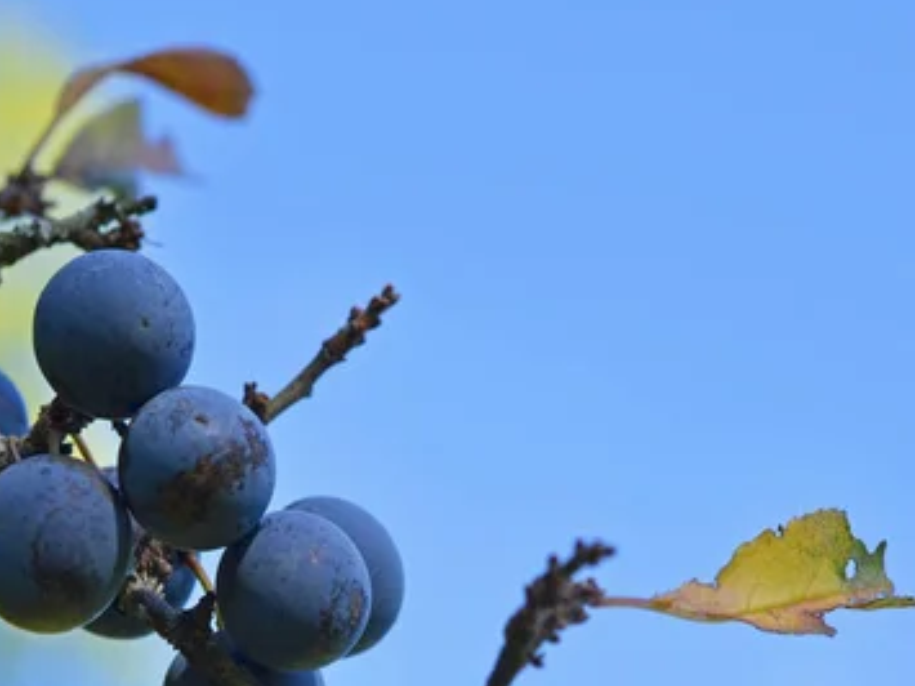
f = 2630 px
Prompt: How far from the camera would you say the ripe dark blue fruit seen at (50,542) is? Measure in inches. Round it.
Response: 8

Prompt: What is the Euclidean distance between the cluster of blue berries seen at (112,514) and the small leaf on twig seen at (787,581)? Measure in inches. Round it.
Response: 2

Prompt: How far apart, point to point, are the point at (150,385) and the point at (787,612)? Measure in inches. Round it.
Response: 2

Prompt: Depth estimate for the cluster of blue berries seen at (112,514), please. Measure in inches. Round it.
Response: 8

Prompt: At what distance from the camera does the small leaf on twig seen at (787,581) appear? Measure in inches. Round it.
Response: 8

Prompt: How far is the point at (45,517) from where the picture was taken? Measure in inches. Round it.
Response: 8

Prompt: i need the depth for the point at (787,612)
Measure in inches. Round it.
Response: 8

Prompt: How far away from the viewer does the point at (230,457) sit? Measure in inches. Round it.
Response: 8

